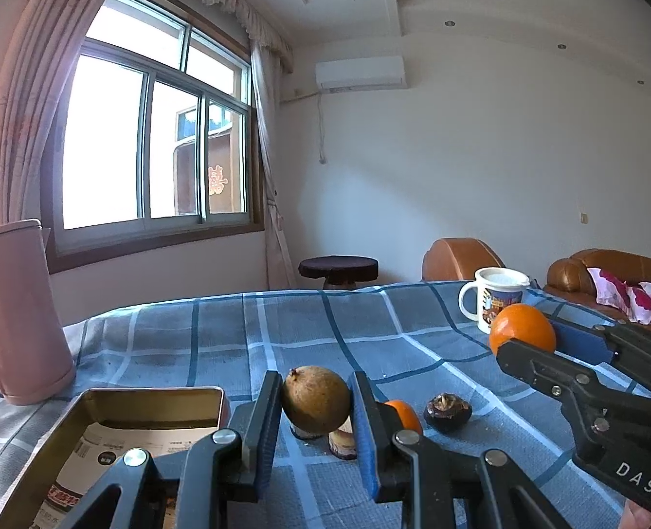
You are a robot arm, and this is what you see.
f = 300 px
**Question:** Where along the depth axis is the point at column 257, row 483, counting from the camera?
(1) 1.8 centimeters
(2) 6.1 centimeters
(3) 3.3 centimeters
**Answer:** 2

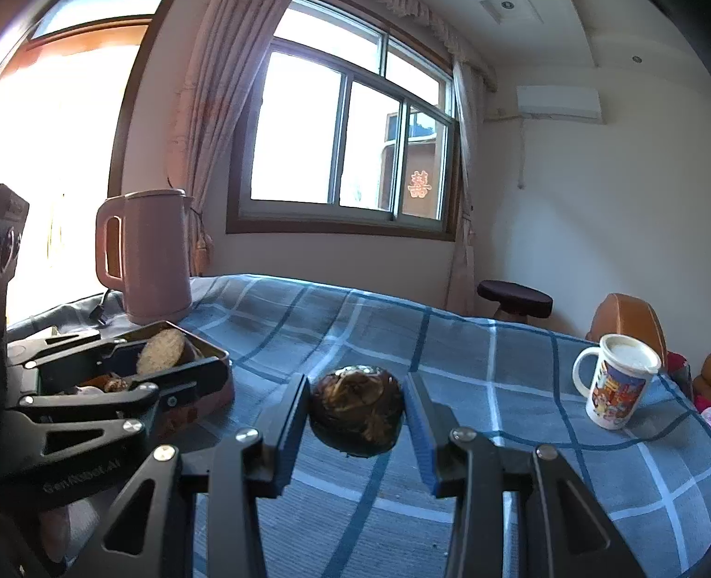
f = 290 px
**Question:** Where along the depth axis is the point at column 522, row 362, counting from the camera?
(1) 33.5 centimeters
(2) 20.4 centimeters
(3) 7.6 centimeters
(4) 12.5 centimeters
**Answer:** 1

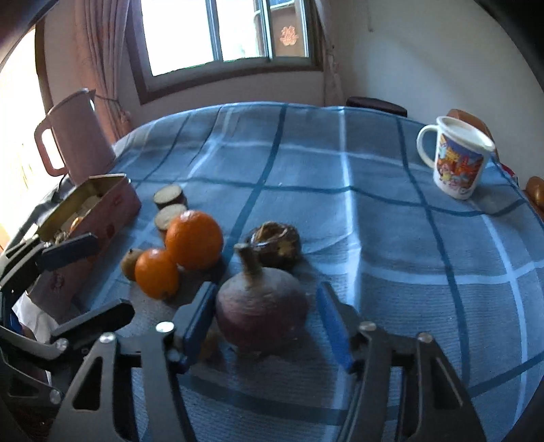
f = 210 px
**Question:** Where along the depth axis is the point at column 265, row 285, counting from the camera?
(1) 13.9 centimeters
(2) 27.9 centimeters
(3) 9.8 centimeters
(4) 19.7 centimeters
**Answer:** 3

